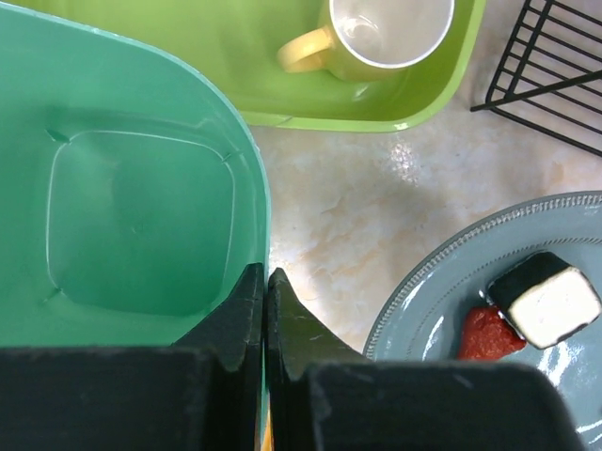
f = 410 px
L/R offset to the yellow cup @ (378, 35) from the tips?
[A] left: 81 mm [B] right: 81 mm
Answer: B
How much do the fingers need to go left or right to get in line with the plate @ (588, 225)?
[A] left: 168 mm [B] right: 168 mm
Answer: B
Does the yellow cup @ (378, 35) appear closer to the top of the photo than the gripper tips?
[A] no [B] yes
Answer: B
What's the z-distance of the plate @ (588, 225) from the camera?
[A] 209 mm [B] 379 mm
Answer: A
